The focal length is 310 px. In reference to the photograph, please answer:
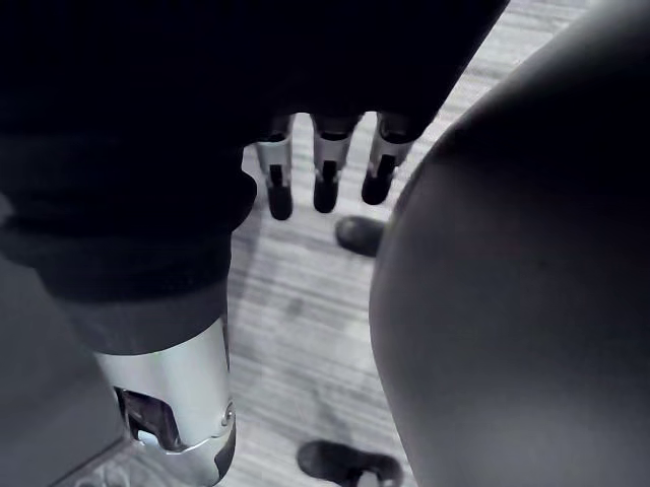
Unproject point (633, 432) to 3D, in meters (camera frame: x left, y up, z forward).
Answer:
(-0.065, -0.037, 0.062)

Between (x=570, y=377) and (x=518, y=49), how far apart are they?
0.66 m

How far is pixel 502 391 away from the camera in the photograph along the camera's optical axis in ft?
0.28

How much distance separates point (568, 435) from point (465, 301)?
0.129 feet

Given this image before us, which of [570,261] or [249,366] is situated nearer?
[570,261]

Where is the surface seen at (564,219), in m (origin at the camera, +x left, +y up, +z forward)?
(-0.062, 0.009, 0.077)

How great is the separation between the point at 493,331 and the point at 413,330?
31 millimetres

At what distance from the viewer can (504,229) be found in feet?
0.29

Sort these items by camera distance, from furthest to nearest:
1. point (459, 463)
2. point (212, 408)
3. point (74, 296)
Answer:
point (212, 408), point (459, 463), point (74, 296)

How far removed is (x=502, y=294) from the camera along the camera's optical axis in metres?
0.09

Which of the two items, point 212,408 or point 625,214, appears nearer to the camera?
point 625,214

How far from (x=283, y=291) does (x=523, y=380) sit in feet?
1.79

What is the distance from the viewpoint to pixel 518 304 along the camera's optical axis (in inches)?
3.28

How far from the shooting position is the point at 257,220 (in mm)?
625

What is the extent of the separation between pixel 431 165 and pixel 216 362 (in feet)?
0.37

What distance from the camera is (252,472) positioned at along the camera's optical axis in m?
0.62

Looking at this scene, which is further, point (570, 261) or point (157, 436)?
point (157, 436)

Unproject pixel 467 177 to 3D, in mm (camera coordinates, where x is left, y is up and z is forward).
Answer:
(-51, 26, 103)

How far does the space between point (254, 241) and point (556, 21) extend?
2.152 feet

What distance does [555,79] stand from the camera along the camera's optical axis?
86 millimetres

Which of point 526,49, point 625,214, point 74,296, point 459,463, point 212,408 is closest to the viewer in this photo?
point 74,296

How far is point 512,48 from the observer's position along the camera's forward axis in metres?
0.53

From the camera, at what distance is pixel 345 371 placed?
0.58m
